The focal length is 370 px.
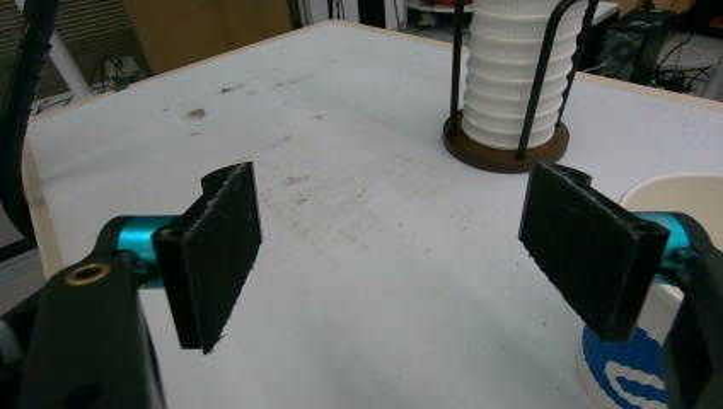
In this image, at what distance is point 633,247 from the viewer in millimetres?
68

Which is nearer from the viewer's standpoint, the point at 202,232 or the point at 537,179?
the point at 202,232

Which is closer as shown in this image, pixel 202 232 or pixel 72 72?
pixel 202 232

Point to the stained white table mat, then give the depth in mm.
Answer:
[341, 212], 283 mm

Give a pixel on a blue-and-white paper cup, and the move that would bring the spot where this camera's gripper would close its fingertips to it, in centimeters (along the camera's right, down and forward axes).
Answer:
[626,358], offset (8.8, 5.0, 2.2)

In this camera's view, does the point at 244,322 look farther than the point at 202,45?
No

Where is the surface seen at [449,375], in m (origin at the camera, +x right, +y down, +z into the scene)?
(0.043, 0.085, 0.182)

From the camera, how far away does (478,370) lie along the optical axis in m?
0.18

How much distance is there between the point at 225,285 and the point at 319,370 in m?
0.12

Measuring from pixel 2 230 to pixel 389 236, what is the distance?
167.9 cm

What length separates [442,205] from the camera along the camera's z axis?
0.28m

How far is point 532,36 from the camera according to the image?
24.7 centimetres

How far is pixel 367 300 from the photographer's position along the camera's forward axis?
0.22 meters

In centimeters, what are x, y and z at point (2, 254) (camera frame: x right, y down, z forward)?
(-118.4, 16.9, 121.5)

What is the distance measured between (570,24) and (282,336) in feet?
0.90

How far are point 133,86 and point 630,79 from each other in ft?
5.62

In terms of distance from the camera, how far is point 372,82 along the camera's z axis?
46.7cm

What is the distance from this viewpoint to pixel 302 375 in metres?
0.19

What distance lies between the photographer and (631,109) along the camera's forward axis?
1.170ft
